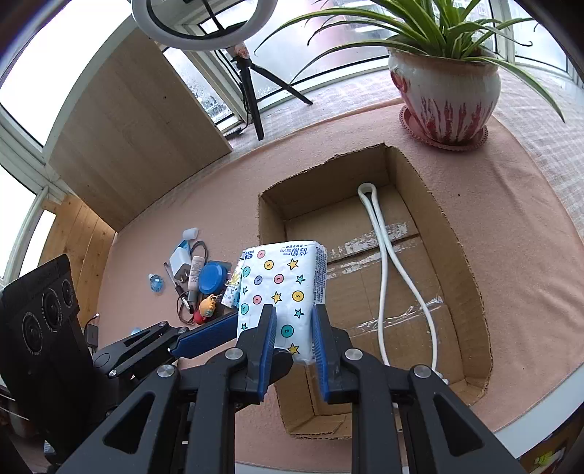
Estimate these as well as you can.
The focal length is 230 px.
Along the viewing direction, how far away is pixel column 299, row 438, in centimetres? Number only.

13.1

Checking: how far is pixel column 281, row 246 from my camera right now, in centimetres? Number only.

13.7

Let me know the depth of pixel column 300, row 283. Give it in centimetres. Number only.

12.5

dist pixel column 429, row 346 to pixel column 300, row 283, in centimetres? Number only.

14.8

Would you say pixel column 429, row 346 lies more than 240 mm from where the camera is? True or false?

False.

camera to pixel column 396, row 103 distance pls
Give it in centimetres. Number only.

32.1

